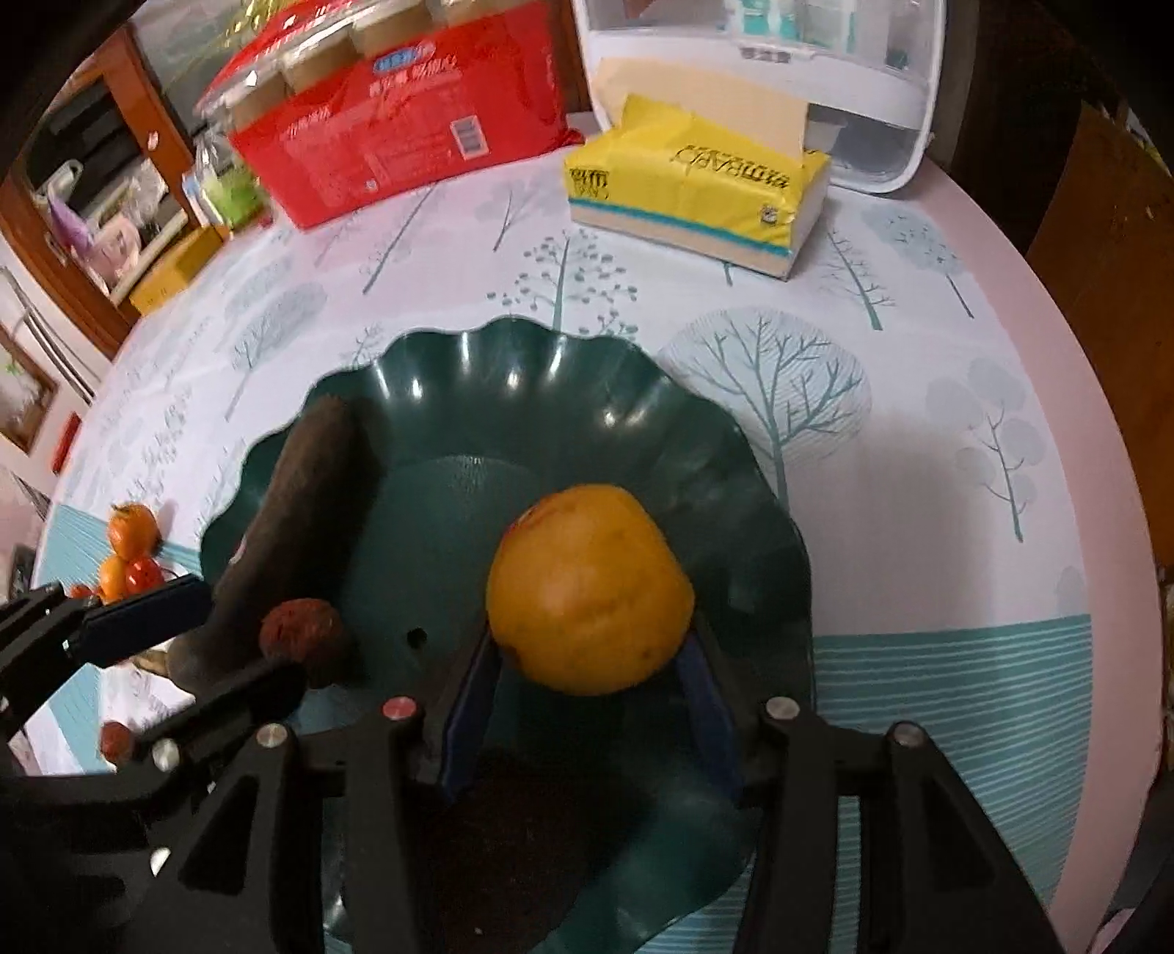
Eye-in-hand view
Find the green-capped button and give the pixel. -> green-capped button not visible
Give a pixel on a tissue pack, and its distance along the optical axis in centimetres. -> (698, 191), 17.3 cm
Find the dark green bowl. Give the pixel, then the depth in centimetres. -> (514, 382), 16.3 cm
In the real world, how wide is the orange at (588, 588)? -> 4.4 cm
